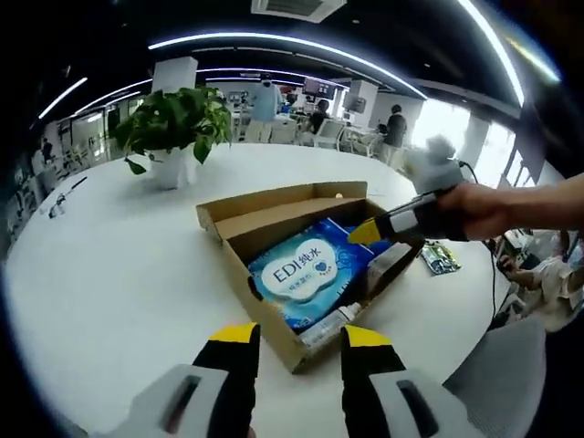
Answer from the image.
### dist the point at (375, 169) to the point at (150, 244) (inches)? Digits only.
41.2

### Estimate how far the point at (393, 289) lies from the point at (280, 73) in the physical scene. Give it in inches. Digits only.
246.3

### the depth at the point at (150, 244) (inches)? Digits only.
11.4

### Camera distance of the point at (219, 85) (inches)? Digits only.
161.3

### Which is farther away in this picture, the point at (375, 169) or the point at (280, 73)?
point at (280, 73)

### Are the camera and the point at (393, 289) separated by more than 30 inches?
no

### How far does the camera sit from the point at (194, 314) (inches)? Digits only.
8.6

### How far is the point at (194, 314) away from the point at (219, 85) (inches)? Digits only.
258.0

